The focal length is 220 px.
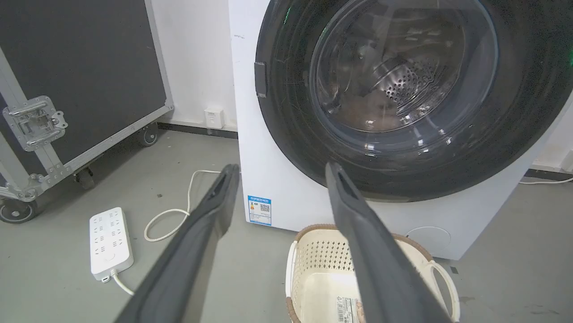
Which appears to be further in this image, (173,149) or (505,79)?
(173,149)

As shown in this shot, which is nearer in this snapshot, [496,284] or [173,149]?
[496,284]

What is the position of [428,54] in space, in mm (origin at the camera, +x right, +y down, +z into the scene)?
(260, -184, 386)

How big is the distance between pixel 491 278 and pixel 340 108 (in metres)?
0.63

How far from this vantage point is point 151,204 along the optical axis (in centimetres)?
77.5

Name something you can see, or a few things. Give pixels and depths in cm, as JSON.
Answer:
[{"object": "washing machine door", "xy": [286, 135], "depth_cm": 44.8}]

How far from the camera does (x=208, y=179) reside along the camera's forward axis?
89.8cm

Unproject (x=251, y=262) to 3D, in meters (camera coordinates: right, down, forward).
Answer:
(-0.091, 0.289, 0.595)

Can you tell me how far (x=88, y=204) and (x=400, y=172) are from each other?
1010 millimetres

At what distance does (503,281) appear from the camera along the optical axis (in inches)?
21.85

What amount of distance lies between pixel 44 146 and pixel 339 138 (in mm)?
829

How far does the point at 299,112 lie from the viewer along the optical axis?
431mm

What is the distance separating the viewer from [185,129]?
124.7 centimetres

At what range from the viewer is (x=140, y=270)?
57.1cm

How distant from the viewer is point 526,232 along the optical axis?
27.00 inches

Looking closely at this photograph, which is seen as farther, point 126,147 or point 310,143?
point 126,147

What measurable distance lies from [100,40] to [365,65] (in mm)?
881

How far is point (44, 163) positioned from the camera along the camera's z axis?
606 millimetres
